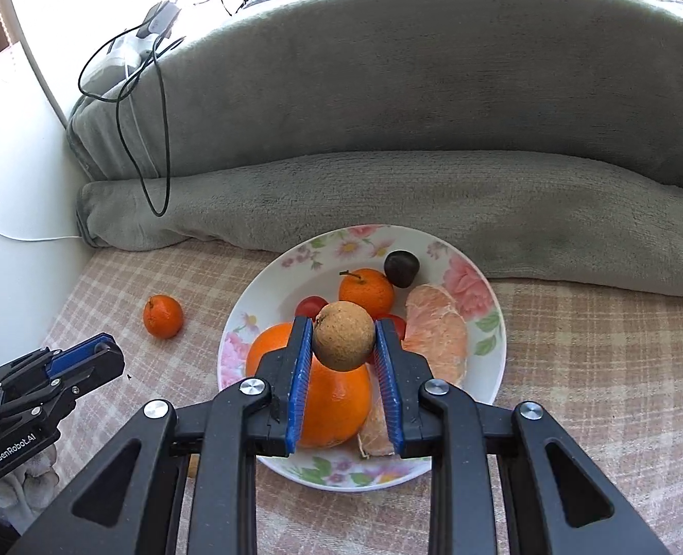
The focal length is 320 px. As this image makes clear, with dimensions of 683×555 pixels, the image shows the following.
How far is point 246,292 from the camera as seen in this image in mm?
227

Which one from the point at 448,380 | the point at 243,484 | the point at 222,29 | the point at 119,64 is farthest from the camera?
the point at 119,64

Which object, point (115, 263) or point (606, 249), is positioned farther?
point (115, 263)

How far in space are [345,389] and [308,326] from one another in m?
0.045

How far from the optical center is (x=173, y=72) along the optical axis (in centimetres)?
20.8

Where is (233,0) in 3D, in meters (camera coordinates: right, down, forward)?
(-0.185, -0.459, 0.357)

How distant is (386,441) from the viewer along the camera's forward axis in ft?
0.452

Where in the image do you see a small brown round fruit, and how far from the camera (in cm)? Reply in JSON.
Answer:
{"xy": [344, 344], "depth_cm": 11.3}

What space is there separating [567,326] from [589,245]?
2.26 inches

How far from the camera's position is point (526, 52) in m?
0.125

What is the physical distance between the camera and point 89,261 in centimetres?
40.7

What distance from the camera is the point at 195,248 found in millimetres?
334

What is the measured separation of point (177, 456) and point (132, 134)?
1.196 feet

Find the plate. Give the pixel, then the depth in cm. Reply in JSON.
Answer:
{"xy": [484, 305], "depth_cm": 17.5}

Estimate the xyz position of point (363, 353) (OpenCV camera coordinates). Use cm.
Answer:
(0.8, 2.8, 11.5)

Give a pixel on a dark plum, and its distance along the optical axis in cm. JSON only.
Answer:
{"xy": [400, 269], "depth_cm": 20.2}

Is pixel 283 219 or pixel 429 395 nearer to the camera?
pixel 429 395

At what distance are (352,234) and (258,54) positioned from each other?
154 mm

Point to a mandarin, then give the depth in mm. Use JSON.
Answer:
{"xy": [366, 290], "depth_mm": 199}

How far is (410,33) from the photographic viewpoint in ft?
0.471

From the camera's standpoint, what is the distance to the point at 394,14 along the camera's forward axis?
136mm
